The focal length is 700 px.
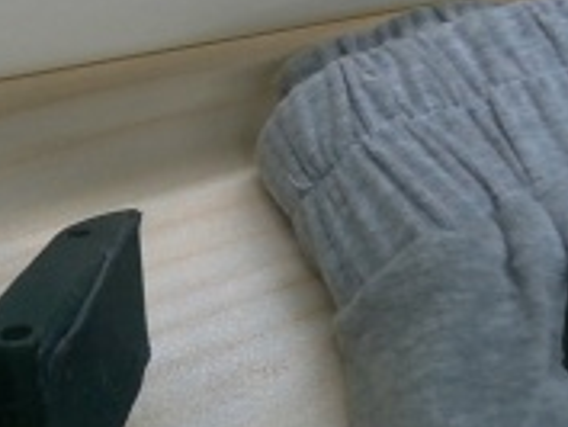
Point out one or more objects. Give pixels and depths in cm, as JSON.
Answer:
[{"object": "elastic waistband", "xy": [537, 101], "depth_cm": 12.8}]

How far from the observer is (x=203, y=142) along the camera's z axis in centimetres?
16.1

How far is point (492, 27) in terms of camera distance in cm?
13.2

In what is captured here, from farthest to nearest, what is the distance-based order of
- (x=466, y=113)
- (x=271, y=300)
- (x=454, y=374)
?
(x=271, y=300), (x=466, y=113), (x=454, y=374)

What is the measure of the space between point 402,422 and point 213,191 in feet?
0.238

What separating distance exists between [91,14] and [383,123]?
0.066 m

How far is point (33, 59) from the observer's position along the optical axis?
0.148m

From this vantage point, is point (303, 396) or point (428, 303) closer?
point (428, 303)

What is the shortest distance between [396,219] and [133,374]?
1.84 inches

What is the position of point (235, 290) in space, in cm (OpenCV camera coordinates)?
(-1.0, 1.6, 14.5)

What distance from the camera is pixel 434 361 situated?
10.1 cm

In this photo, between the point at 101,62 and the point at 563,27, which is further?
the point at 101,62

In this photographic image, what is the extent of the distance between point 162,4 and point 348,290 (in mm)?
74

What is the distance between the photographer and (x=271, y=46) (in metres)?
0.179

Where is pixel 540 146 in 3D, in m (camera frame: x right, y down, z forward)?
(0.045, -0.012, 0.120)

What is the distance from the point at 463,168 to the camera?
0.116 metres

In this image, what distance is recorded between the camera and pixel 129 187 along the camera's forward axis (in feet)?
0.496

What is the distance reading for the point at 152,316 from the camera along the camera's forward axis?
139 millimetres
